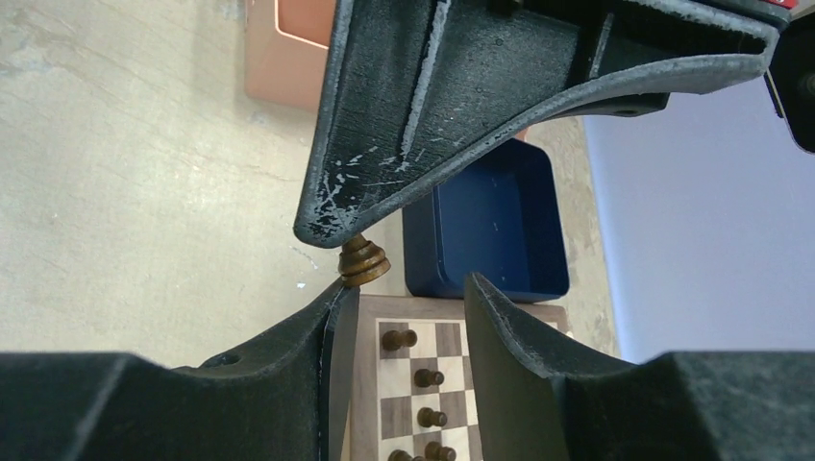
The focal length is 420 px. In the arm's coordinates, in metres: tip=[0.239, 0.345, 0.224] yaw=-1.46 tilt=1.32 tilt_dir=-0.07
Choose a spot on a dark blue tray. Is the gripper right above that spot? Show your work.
Dark blue tray: pixel (490, 226)
Spot straight below the gripper: (251, 341)
Offset right in the image ≈ 0.257 m
Offset up in the image ≈ 0.152 m
Image right, in the arm's axes = (cos(yaw), sin(yaw)) = (cos(-1.46), sin(-1.46)) = (0.111, -0.994)
Image up, in the arm's axes = (-sin(yaw), cos(yaw)) = (0.994, 0.111)
Move = offset right * image right + offset up * image up = 0.257 * (0.111, -0.994) + 0.152 * (0.994, 0.111) = (0.180, -0.239) m
New position = tip + move = (0.239, 0.345) + (0.180, -0.239) = (0.419, 0.106) m
Length of the move = sqrt(0.180^2 + (-0.239)^2) = 0.299 m
Lined up (within 0.02 m)? 0.299 >= 0.02, so no
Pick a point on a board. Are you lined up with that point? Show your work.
Board: pixel (396, 376)
Spot straight below the gripper: (251, 341)
Offset right in the image ≈ 0.115 m
Offset up in the image ≈ -0.024 m
Image right, in the arm's axes = (cos(yaw), sin(yaw)) = (cos(-1.46), sin(-1.46)) = (0.111, -0.994)
Image up, in the arm's axes = (-sin(yaw), cos(yaw)) = (0.994, 0.111)
Move = offset right * image right + offset up * image up = 0.115 * (0.111, -0.994) + (-0.024) * (0.994, 0.111) = (-0.011, -0.117) m
New position = tip + move = (0.239, 0.345) + (-0.011, -0.117) = (0.228, 0.228) m
Length of the move = sqrt((-0.011)^2 + (-0.117)^2) = 0.118 m
Lined up (within 0.02 m)? 0.118 >= 0.02, so no
